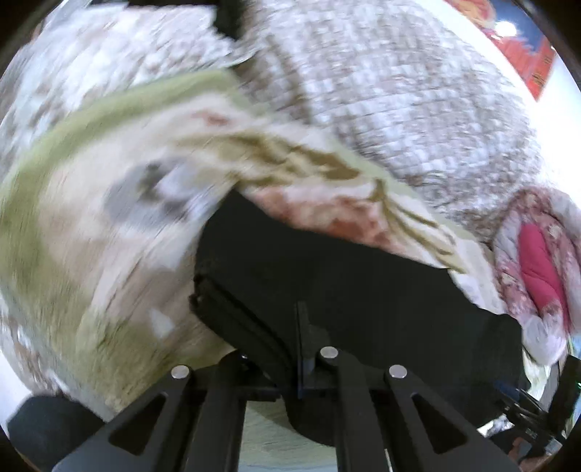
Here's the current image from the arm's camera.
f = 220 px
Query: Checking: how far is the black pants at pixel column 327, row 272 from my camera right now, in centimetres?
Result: 19.2 cm
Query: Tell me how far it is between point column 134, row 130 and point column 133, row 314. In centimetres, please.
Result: 19.3 cm
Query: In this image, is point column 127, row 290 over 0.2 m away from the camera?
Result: No
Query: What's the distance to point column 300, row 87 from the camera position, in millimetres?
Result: 362 mm
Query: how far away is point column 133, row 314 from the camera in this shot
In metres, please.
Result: 0.100 m
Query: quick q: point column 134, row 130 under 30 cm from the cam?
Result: Yes
